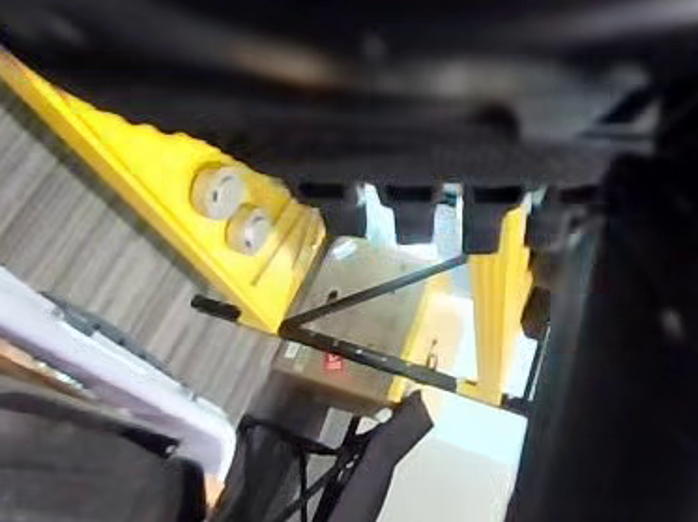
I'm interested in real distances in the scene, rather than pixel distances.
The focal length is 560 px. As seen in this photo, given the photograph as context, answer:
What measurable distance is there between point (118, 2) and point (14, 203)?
3.625 feet

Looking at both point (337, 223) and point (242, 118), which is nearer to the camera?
point (242, 118)

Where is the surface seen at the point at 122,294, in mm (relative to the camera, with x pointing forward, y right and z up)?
(1327, -480, -78)

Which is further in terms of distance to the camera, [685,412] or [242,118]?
[242,118]

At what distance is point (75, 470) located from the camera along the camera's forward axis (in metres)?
0.40

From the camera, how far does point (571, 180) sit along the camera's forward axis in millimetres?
74

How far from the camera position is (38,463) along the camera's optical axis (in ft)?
1.22

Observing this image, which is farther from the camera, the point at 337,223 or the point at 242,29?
the point at 337,223

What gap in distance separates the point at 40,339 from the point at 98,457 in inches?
3.86

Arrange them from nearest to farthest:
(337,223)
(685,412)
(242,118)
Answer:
(685,412) < (242,118) < (337,223)

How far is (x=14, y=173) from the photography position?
1.02 m

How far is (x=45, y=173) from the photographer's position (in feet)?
3.52

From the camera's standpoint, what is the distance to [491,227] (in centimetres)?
11.0

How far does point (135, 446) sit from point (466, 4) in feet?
1.53

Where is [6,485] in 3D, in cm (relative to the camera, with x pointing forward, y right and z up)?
(35.5, -19.3, -13.0)

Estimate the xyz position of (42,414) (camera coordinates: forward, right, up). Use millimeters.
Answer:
(366, -178, -92)

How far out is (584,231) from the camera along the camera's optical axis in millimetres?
56

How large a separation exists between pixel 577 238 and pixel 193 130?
46 millimetres

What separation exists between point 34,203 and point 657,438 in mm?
1164

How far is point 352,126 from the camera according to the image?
0.06 metres

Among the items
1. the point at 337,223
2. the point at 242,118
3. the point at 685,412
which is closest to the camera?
the point at 685,412

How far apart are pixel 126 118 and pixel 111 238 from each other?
4.138ft

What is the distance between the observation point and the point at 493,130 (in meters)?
0.06
